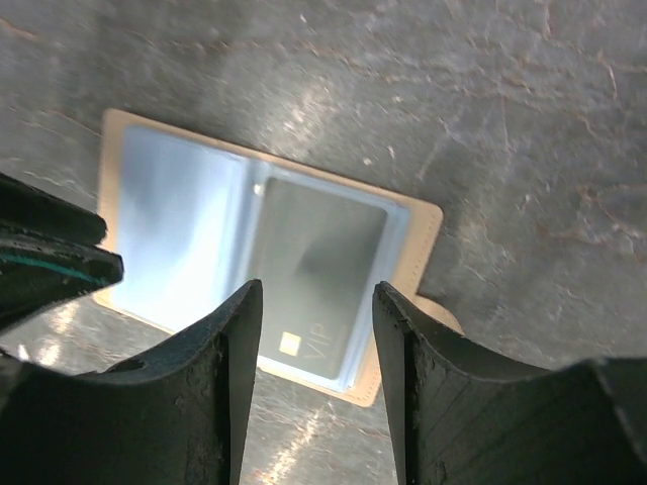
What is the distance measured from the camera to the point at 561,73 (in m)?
0.14

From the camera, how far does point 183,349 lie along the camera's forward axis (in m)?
0.09

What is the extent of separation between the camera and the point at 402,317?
0.347 ft

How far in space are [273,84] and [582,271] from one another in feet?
0.49

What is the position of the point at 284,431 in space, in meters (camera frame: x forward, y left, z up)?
(0.212, 0.020, -0.101)

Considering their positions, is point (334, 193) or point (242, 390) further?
point (334, 193)

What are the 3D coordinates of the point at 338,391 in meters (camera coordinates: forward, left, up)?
(0.193, -0.008, -0.072)

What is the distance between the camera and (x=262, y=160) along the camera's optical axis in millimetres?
176

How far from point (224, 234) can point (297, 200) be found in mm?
39

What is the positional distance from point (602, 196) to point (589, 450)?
14.7 cm

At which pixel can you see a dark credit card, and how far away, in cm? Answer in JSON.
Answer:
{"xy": [318, 258], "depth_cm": 17.7}

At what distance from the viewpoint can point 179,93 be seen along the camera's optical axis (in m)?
0.18

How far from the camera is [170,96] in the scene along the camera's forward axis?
180mm

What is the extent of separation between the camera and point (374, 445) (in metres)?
0.20

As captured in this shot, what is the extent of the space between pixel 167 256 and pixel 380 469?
155 mm

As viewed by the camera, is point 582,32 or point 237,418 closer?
point 237,418

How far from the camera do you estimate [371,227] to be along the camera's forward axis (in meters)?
0.17

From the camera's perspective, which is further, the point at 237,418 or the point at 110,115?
the point at 110,115
